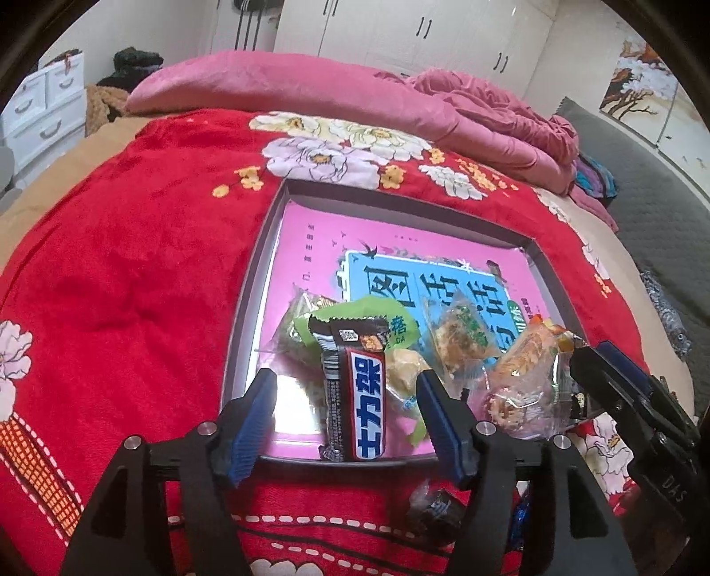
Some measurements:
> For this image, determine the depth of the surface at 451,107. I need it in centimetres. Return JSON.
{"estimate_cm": 51.3}
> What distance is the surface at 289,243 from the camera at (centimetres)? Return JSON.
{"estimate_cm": 21.5}
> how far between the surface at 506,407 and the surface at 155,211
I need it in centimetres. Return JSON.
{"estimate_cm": 31.6}
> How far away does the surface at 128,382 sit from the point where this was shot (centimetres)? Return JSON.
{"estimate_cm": 11.9}
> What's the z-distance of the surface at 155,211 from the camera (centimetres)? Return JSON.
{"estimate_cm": 20.0}
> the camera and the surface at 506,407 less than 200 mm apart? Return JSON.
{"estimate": true}
